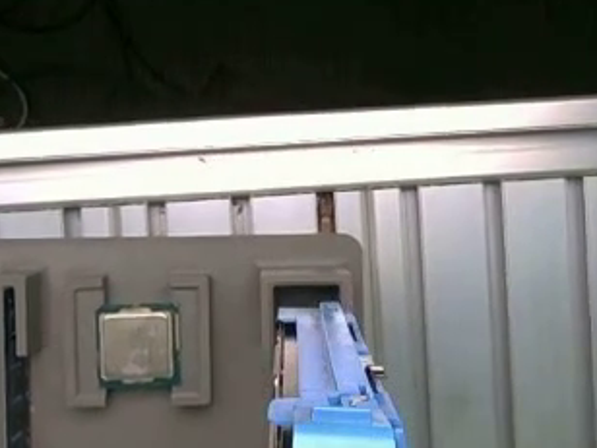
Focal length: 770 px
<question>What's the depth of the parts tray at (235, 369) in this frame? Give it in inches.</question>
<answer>Approximately 14.1 in.</answer>
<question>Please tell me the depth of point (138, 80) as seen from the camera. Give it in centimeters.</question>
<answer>117.7 cm from the camera.</answer>
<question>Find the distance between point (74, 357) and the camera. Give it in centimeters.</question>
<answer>That's 34.6 cm.</answer>
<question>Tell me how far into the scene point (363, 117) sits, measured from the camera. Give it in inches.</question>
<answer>That's 14.2 in.</answer>
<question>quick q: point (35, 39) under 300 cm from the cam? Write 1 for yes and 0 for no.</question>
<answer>1</answer>
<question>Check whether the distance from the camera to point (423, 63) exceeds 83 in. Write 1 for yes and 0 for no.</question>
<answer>0</answer>
